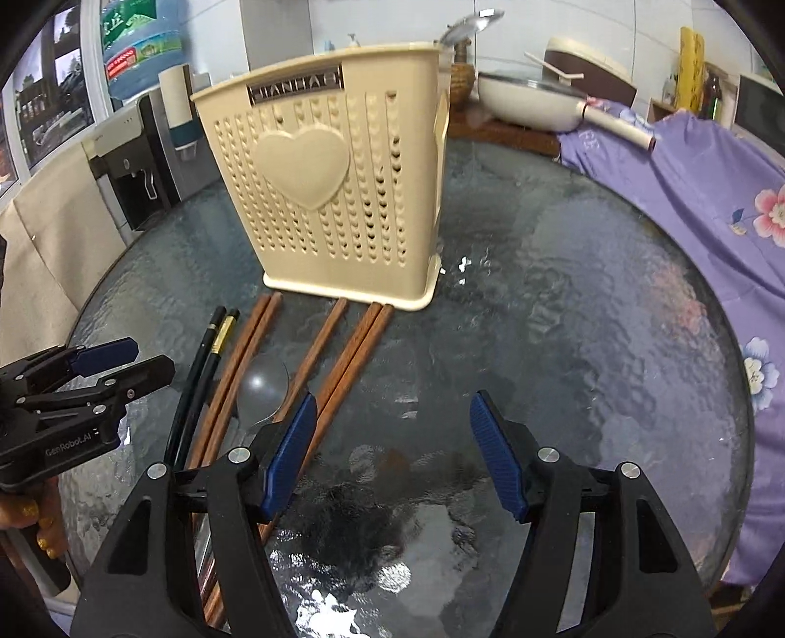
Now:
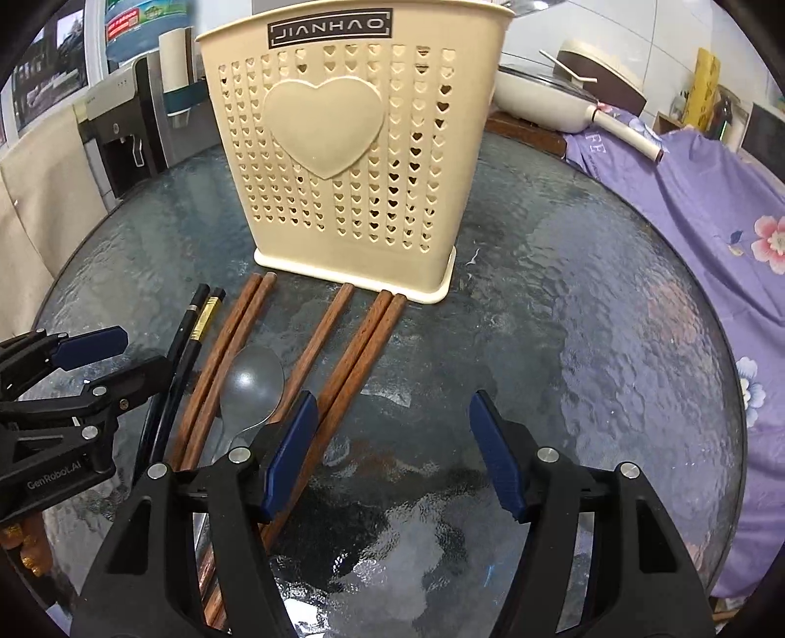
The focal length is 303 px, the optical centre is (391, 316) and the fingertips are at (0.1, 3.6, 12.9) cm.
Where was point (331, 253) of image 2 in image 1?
[327, 273]
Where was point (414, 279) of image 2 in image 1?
[399, 290]
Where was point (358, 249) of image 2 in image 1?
[348, 268]
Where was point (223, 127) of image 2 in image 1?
[224, 172]
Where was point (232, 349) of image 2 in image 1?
[246, 360]
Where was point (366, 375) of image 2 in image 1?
[359, 375]
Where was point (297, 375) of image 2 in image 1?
[299, 378]
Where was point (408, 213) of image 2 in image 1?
[383, 234]
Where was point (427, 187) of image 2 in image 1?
[395, 211]
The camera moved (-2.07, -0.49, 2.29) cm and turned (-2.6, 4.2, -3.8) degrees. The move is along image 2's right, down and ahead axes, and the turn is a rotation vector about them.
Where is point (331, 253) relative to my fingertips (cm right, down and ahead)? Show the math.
Match in image 1: (327, 273)
Lens distortion: small
With the camera's turn undone = (327, 273) rotated by (2.6, -4.2, 3.8) degrees = (306, 253)
Shift in x = 306 - 331 = -25 px
Pixels from centre = 306 - 391 = -85 px
Depth = (focal length * move right - pixels from centre * move ahead) / shift = (303 * (-2.07) - (-85) * 2.29) / (-25) = (-627.21 - (-194.65)) / (-25) = -432.56 / (-25) = 17.3 cm
Right of the camera = (x - centre x) * depth / focal length = (331 - 391) * 17.3 / 303 = -3.4 cm
Down from the camera = (y - centre y) * depth / focal length = (253 - 316) * 17.3 / 303 = -3.6 cm
From the fingertips = (right, down, depth) - fingertips = (-3.4, -3.6, 17.3) - (0.1, 3.6, 12.9) = (-3.5, -7.2, 4.4) cm
If I closed now, would that point be between the fingertips? no
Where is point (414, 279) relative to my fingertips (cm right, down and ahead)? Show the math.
Match in image 1: (399, 290)
Lens distortion: small
With the camera's turn undone = (399, 290) rotated by (2.6, -4.2, 3.8) degrees = (379, 276)
Shift in x = 379 - 414 = -35 px
Pixels from centre = 379 - 391 = -12 px
Depth = (focal length * move right - pixels from centre * move ahead) / shift = (303 * (-2.07) - (-12) * 2.29) / (-35) = (-627.21 - (-27.48)) / (-35) = -599.73 / (-35) = 17.1 cm
Right of the camera = (x - centre x) * depth / focal length = (414 - 391) * 17.1 / 303 = 1.3 cm
Down from the camera = (y - centre y) * depth / focal length = (279 - 316) * 17.1 / 303 = -2.1 cm
From the fingertips = (right, down, depth) - fingertips = (1.3, -2.1, 17.1) - (0.1, 3.6, 12.9) = (1.2, -5.7, 4.2) cm
If I closed now, would that point be between the fingertips? no
